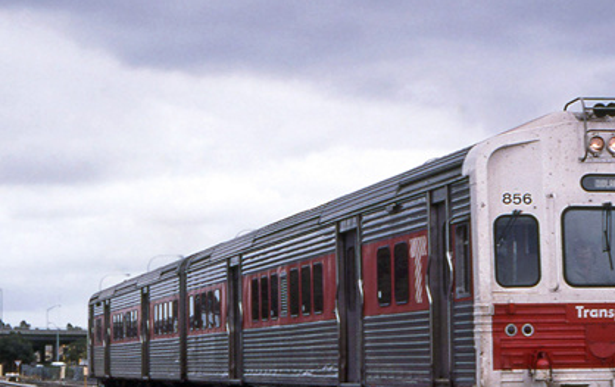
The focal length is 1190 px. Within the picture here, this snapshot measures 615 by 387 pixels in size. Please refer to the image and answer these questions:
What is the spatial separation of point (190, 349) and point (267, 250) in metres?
6.15

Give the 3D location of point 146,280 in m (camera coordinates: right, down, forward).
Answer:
(-4.11, 2.23, 30.59)

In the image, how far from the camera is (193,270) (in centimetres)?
2573

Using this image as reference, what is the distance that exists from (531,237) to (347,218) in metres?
4.42

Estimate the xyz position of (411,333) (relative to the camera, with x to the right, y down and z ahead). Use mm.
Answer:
(1222, 1649, 13896)

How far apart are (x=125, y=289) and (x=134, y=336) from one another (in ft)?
6.06

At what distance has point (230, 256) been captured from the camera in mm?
22599

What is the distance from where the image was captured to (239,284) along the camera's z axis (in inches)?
865

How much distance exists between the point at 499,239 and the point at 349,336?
4.69 m

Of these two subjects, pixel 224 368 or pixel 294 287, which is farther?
pixel 224 368

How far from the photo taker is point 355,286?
16.0 m

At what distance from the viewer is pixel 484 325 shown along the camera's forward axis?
1165 centimetres

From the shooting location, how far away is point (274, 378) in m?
19.7

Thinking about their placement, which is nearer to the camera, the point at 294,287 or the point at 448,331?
the point at 448,331

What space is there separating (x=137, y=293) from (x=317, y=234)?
1512cm

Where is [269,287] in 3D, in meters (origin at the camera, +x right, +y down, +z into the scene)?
(-0.63, 1.59, 19.99)

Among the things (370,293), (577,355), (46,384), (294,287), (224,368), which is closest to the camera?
(577,355)

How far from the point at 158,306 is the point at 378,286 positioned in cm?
1487

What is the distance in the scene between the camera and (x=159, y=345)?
2877cm

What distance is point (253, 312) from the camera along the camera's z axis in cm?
2095

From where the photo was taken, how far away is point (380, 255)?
49.0 feet

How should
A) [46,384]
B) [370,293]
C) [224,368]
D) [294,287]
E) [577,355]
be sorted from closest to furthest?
[577,355]
[370,293]
[294,287]
[224,368]
[46,384]

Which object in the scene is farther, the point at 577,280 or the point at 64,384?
the point at 64,384
